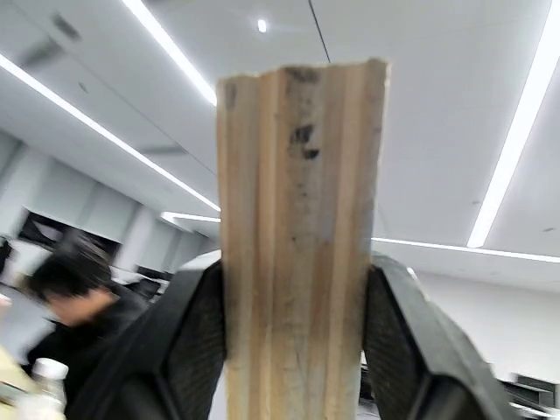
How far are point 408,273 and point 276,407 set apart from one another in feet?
0.195

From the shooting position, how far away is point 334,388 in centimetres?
8.3

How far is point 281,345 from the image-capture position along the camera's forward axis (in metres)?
0.081

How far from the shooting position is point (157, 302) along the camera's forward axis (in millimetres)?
65

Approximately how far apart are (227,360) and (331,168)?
0.220 ft

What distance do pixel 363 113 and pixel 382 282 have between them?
4.4 cm

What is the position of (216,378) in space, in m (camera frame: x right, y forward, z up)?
(-0.020, 0.076, -0.043)

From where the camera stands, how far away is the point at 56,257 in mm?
832

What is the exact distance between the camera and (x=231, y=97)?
0.235 feet

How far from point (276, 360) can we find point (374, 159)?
0.066m

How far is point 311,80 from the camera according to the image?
6.7 centimetres

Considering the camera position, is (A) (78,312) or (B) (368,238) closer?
(B) (368,238)

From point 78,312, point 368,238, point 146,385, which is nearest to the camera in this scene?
point 146,385

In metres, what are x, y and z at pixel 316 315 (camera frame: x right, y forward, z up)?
(0.009, 0.078, -0.025)

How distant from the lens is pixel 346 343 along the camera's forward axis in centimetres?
7.9

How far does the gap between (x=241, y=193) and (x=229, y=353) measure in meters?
0.050

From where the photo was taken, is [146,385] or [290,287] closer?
[146,385]

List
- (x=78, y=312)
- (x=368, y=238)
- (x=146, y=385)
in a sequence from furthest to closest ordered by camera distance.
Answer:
(x=78, y=312), (x=368, y=238), (x=146, y=385)

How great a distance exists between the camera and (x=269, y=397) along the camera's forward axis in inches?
3.34

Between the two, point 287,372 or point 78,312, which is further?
point 78,312

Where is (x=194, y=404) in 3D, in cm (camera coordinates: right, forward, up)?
(-2.2, 6.4, -4.2)

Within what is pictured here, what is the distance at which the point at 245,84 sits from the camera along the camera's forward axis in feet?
0.231
